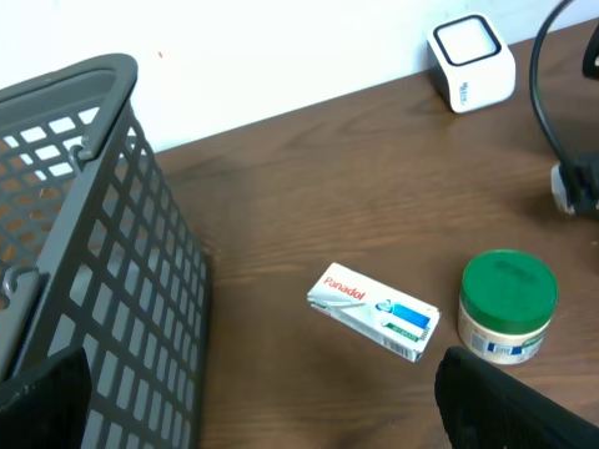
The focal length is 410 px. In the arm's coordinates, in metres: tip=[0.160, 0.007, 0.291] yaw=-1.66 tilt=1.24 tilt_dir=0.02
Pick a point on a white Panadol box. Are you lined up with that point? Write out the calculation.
White Panadol box: at (373, 307)
Going straight down, the gripper lands: below the picture
Offset right in the picture ≈ 0.029 m
Offset up in the picture ≈ 0.172 m
Picture right, in the arm's axes = (cos(yaw), sin(yaw)) = (cos(-1.66), sin(-1.66)) = (-0.089, -0.996)
Picture up, in the arm's axes = (-sin(yaw), cos(yaw)) = (0.996, -0.089)
Move = offset right * picture right + offset up * picture up = 0.029 * (-0.089, -0.996) + 0.172 * (0.996, -0.089) = (0.169, -0.044) m
Target = tip + move = (0.160, 0.007) + (0.169, -0.044) = (0.329, -0.037) m
Length of the move = sqrt(0.169^2 + (-0.044)^2) = 0.175 m
Lined up (within 0.02 m)? 0.175 >= 0.02, so no
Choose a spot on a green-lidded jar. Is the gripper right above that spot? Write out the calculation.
Green-lidded jar: at (508, 286)
Going straight down, the gripper lands: below the picture
Offset right in the picture ≈ 0.132 m
Offset up in the picture ≈ 0.140 m
Picture right, in the arm's axes = (cos(yaw), sin(yaw)) = (cos(-1.66), sin(-1.66)) = (-0.089, -0.996)
Picture up, in the arm's axes = (-sin(yaw), cos(yaw)) = (0.996, -0.089)
Move = offset right * picture right + offset up * picture up = 0.132 * (-0.089, -0.996) + 0.140 * (0.996, -0.089) = (0.128, -0.144) m
Target = tip + move = (0.160, 0.007) + (0.128, -0.144) = (0.288, -0.137) m
Length of the move = sqrt(0.128^2 + (-0.144)^2) = 0.193 m
Lined up (within 0.02 m)? 0.193 >= 0.02, so no
